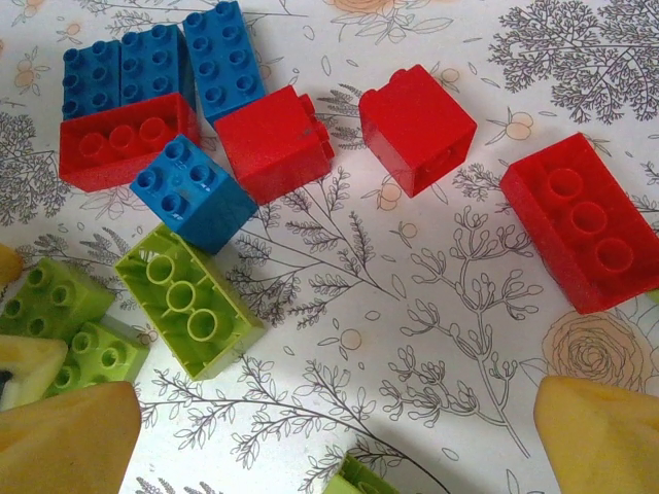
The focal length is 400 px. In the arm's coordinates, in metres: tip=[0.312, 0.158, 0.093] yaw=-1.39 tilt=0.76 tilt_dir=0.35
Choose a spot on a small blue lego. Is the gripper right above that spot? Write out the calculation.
Small blue lego: pixel (157, 67)
Spot straight below the gripper: (365, 387)
Error right in the picture ~ -0.097 m
Error up in the picture ~ 0.154 m
Picture right, in the arm's axes = (cos(yaw), sin(yaw)) = (cos(-1.39), sin(-1.39)) = (0.180, -0.984)
Picture up, in the arm's axes = (-sin(yaw), cos(yaw)) = (0.984, 0.180)
Move = error right * picture right + error up * picture up = -0.097 * (0.180, -0.984) + 0.154 * (0.984, 0.180) = (0.134, 0.123) m
Target = tip + move = (0.312, 0.158) + (0.134, 0.123) = (0.446, 0.281) m
Distance to move = sqrt(0.134**2 + 0.123**2) = 0.182 m
Lined up (within 0.02 m)? 0.182 >= 0.02, so no
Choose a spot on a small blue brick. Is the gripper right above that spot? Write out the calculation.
Small blue brick: pixel (198, 200)
Spot straight below the gripper: (365, 387)
Error right in the picture ~ -0.060 m
Error up in the picture ~ 0.072 m
Picture right, in the arm's axes = (cos(yaw), sin(yaw)) = (cos(-1.39), sin(-1.39)) = (0.180, -0.984)
Picture up, in the arm's axes = (-sin(yaw), cos(yaw)) = (0.984, 0.180)
Move = error right * picture right + error up * picture up = -0.060 * (0.180, -0.984) + 0.072 * (0.984, 0.180) = (0.060, 0.072) m
Target = tip + move = (0.312, 0.158) + (0.060, 0.072) = (0.372, 0.230) m
Distance to move = sqrt(0.060**2 + 0.072**2) = 0.094 m
Lined up (within 0.02 m)? 0.094 >= 0.02, so no
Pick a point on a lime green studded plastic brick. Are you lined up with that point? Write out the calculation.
Lime green studded plastic brick: pixel (207, 326)
Spot straight below the gripper: (365, 387)
Error right in the picture ~ -0.065 m
Error up in the picture ~ 0.025 m
Picture right, in the arm's axes = (cos(yaw), sin(yaw)) = (cos(-1.39), sin(-1.39)) = (0.180, -0.984)
Picture up, in the arm's axes = (-sin(yaw), cos(yaw)) = (0.984, 0.180)
Move = error right * picture right + error up * picture up = -0.065 * (0.180, -0.984) + 0.025 * (0.984, 0.180) = (0.013, 0.068) m
Target = tip + move = (0.312, 0.158) + (0.013, 0.068) = (0.325, 0.226) m
Distance to move = sqrt(0.013**2 + 0.068**2) = 0.069 m
Lined up (within 0.02 m)? 0.069 >= 0.02, so no
